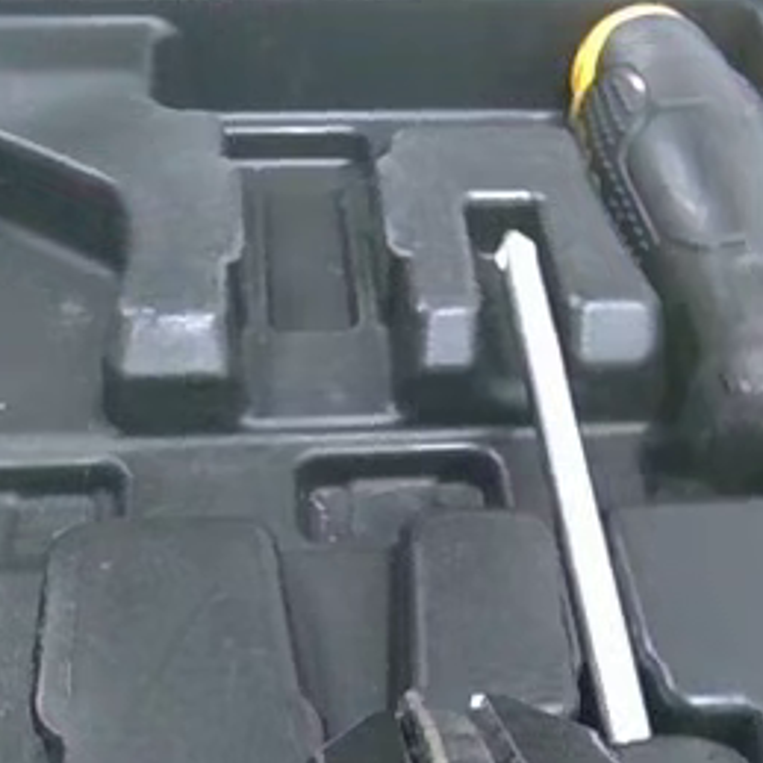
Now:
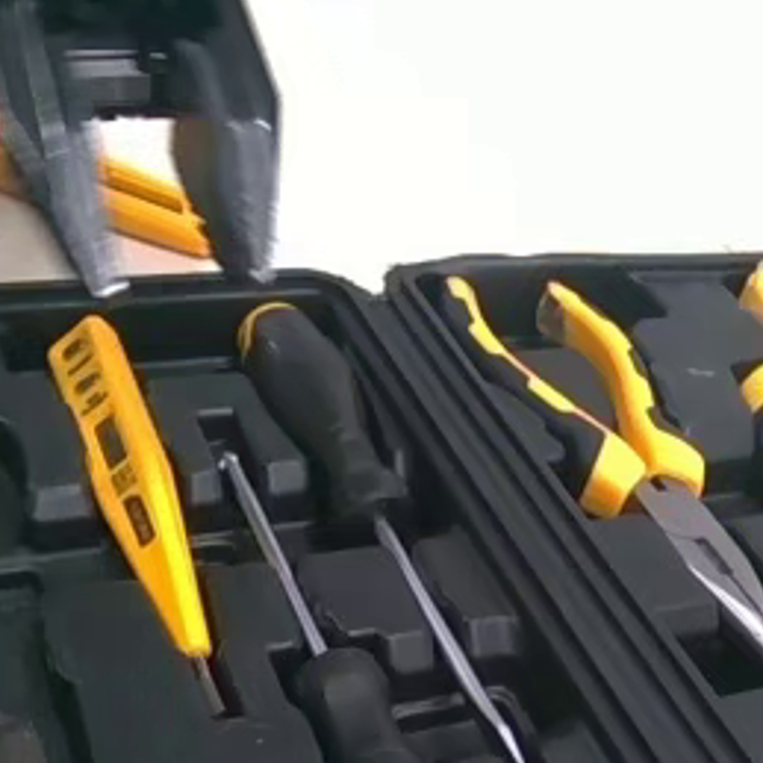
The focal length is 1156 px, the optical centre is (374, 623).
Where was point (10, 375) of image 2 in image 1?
[155, 109]
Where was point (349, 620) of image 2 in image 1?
[692, 667]
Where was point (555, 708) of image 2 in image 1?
out of view
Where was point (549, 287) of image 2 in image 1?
out of view
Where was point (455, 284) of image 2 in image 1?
out of view
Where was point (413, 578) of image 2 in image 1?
out of view
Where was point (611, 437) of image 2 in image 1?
out of view
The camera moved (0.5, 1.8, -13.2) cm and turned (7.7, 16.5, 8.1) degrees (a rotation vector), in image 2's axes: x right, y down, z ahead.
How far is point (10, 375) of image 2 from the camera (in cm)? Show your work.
In image 1: (155, 109)
Lens distortion: small
With the camera's turn undone = (155, 109) rotated by (-7.7, -16.5, -8.1) degrees = (-266, 303)
Disparity in x = -266 − 10 = -276 px
Pixels from centre = -266 − 374 = -640 px
Depth = (focal length × move right − pixels from centre × move ahead) / disparity = (1156 × 0.5 − (-640) × (-13.2)) / (-276) = (578 − 8448) / (-276) = -7870 / (-276) = 28.5 cm
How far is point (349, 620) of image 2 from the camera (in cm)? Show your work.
In image 1: (692, 667)
Lens distortion: small
With the camera's turn undone = (692, 667) rotated by (-7.7, -16.5, -8.1) degrees = (368, 799)
Disparity in y = 799 − 620 = 179 px
Pixels from centre = 799 − 623 = 176 px
Depth = (focal length × move down − pixels from centre × move ahead) / disparity = (1156 × 1.8 − 176 × (-13.2)) / 179 = (2080.8 − (-2323.2)) / 179 = 4404 / 179 = 24.6 cm
